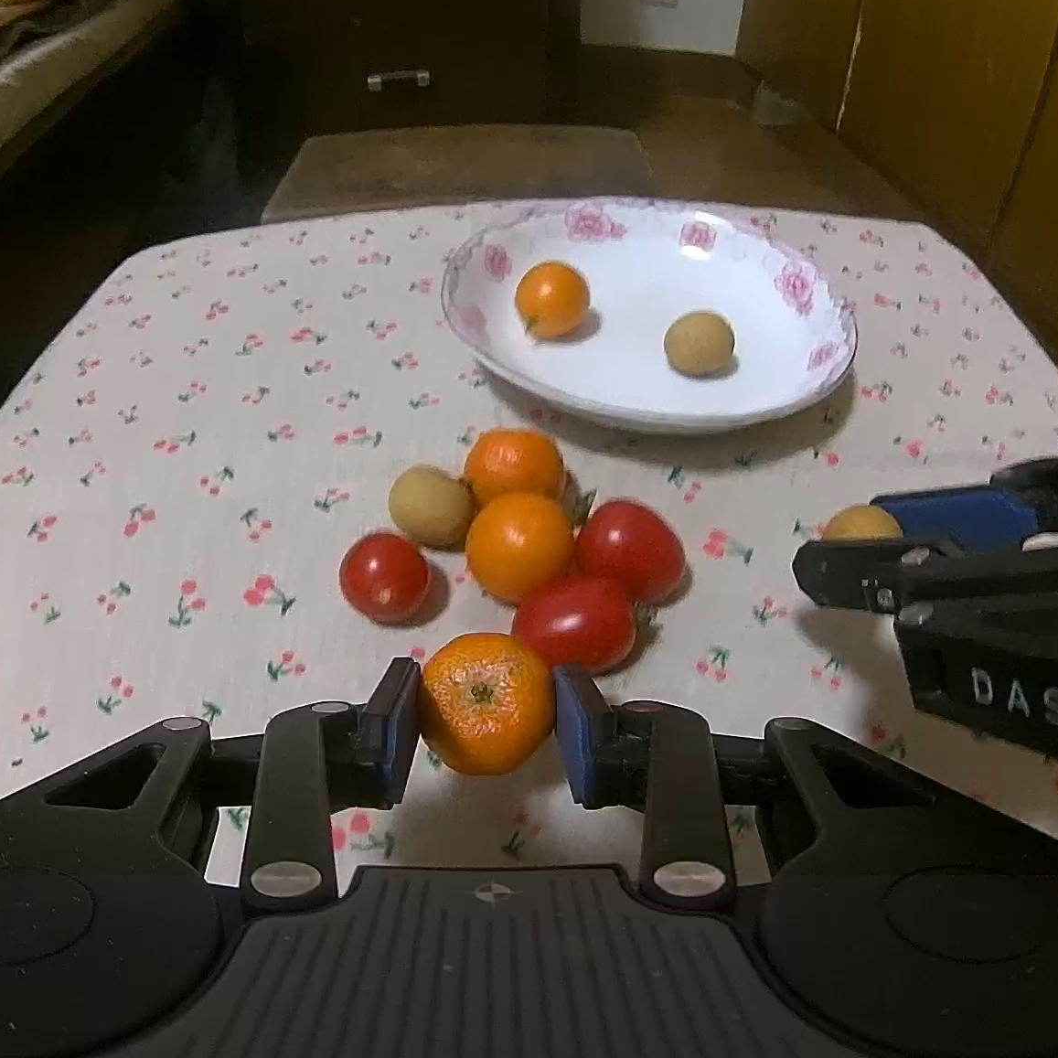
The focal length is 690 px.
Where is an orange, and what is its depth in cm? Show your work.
Location: (486, 696)
Endpoints: (486, 633), (486, 774)
Apparent size = 774 - 633 = 141 px
Actual size ~ 3.2 cm
Depth = focal length * actual size / apparent size = 690 * 3.2 / 141 = 15.7 cm
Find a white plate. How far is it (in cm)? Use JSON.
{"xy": [654, 262], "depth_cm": 34.0}
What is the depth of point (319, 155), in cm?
47.7
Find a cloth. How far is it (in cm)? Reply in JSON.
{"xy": [130, 556], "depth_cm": 23.2}
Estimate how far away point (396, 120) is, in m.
0.919
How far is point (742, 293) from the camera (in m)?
0.319
